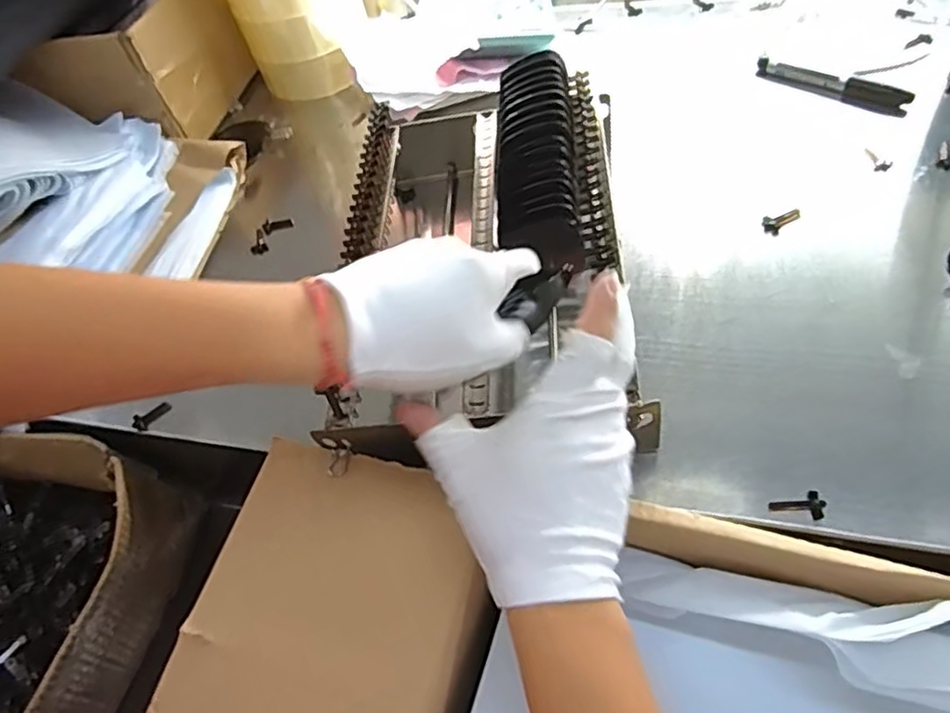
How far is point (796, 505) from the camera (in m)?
0.37
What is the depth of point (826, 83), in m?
0.57
